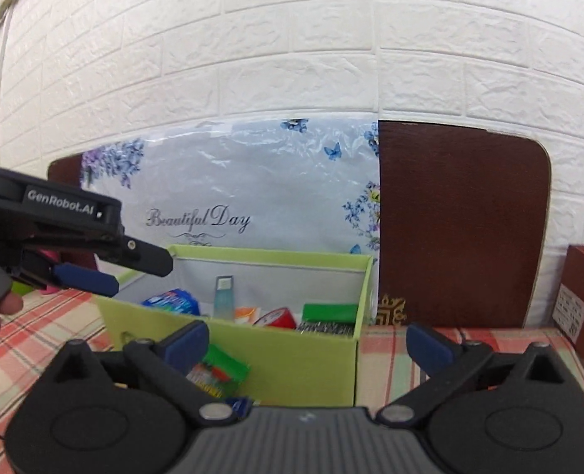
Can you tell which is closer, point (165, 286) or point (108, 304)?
point (108, 304)

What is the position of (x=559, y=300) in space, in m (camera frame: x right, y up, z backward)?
(0.346, -0.078, -0.284)

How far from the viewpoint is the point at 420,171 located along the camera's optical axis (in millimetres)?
307

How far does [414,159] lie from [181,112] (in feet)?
1.018

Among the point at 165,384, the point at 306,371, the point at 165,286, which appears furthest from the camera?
the point at 165,286

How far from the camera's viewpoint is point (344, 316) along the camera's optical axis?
319mm

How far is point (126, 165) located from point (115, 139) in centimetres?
7.3

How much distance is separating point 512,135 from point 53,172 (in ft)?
2.494

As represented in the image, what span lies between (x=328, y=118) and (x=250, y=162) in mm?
104

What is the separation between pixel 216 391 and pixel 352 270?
0.652 feet

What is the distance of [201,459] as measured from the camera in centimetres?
4.1

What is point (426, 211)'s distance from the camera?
0.316 meters

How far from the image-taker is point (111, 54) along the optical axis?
39.3 cm

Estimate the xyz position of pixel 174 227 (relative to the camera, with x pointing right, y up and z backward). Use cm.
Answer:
(-16.4, 1.5, -41.3)

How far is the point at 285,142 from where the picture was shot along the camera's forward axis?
1.111ft

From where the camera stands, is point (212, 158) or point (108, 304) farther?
point (212, 158)

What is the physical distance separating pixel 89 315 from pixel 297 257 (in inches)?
13.38

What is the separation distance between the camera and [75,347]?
2.81 inches

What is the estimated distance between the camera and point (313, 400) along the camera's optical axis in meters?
0.231

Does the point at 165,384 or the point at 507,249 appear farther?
the point at 507,249

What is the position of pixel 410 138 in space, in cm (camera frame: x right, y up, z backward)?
(12.5, 10.6, -30.1)

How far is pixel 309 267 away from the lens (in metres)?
0.362

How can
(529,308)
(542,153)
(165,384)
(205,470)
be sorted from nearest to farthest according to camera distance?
(205,470), (165,384), (542,153), (529,308)
